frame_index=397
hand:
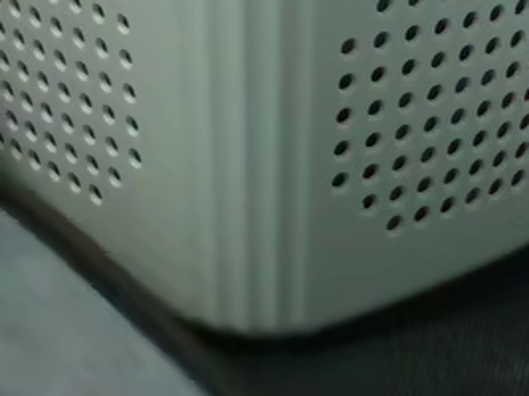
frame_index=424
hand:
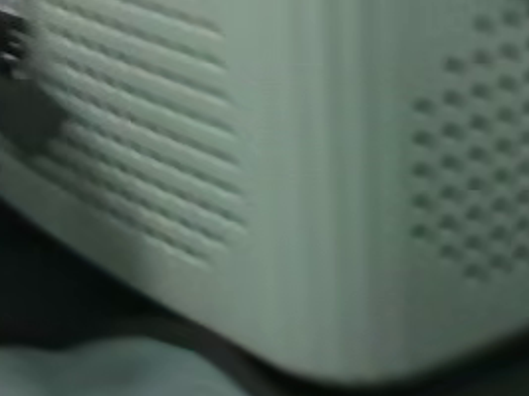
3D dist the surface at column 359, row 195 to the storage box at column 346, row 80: 3.7 cm
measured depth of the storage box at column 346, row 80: 32.1 cm
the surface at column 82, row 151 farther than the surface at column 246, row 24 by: 9.6 cm
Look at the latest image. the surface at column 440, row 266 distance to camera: 36.1 cm
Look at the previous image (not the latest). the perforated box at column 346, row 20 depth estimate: 30.2 cm
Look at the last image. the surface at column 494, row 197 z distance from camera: 36.1 cm
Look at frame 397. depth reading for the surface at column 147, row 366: 34.6 cm
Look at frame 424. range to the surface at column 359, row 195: 34.0 cm
